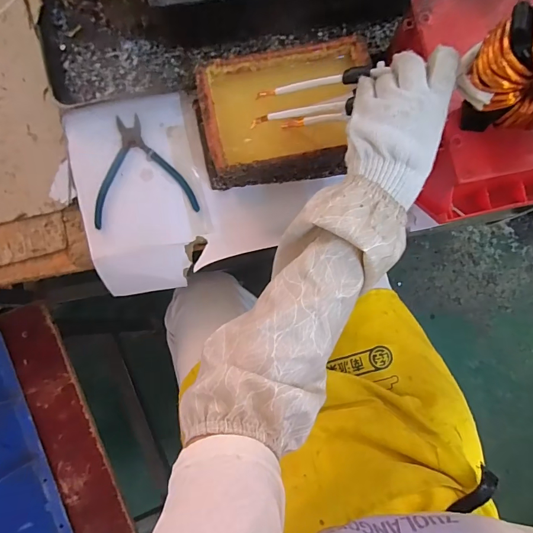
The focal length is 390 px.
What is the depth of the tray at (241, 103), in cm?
47.1
